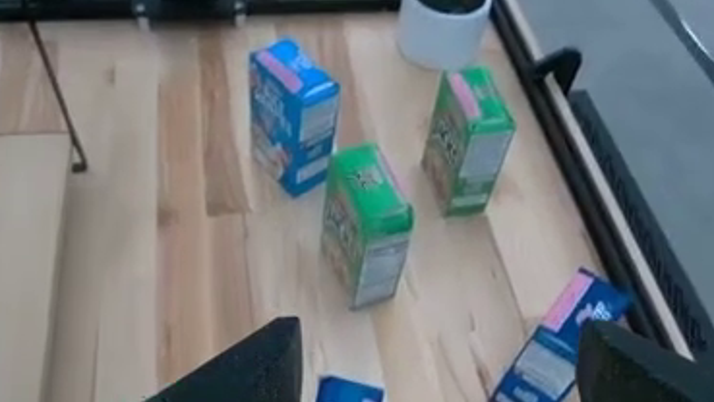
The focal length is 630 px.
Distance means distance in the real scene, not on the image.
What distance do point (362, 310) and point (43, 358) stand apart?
24.5 centimetres

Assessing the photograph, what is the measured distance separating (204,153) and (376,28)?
28.5 centimetres

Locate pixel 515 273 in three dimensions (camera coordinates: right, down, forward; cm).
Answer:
(14.8, 6.8, 57.3)

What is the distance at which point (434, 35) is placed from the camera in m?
0.714

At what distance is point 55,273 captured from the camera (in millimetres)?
491

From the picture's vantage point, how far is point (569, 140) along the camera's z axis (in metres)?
0.672

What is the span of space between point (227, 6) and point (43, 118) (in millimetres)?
241

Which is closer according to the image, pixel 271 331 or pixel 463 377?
pixel 271 331

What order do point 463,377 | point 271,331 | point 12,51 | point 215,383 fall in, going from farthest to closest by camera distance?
1. point 12,51
2. point 463,377
3. point 271,331
4. point 215,383

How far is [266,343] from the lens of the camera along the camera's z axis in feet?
0.307

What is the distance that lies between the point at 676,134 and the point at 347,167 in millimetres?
1968

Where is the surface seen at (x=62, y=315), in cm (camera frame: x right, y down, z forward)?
(-23.8, 9.4, 51.2)

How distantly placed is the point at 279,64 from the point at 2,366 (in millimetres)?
308

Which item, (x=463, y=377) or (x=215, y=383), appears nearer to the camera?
(x=215, y=383)

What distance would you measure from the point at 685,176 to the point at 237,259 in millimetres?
1835

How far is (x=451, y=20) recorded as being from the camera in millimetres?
693

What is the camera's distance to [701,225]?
185.0cm

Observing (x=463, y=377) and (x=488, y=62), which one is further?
(x=488, y=62)

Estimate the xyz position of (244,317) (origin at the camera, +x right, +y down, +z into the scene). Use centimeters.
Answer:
(-9.3, 9.8, 52.4)

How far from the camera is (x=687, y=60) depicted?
7.781ft

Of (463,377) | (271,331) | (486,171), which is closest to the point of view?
(271,331)

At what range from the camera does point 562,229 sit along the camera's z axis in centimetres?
61.1

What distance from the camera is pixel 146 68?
0.705 meters
